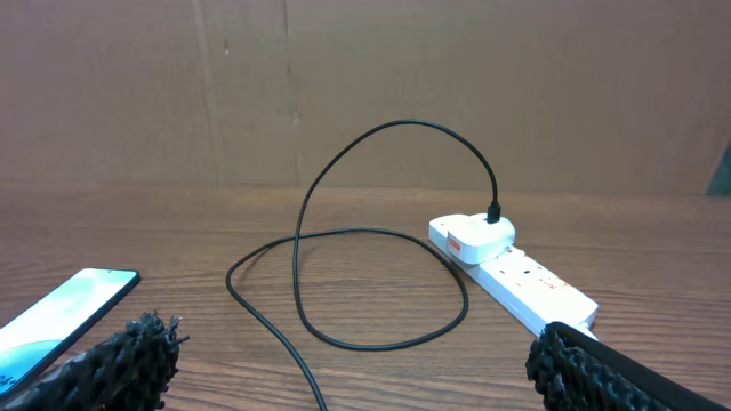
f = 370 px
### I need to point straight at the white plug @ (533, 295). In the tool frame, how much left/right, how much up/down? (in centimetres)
Right by 15.8 centimetres, down by 14.8 centimetres

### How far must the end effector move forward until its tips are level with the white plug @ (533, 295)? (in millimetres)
Around 206 millimetres

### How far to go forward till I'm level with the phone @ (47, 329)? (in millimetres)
Around 186 millimetres

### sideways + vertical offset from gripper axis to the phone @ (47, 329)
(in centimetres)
Left by 29.2 centimetres, down by 17.5 centimetres

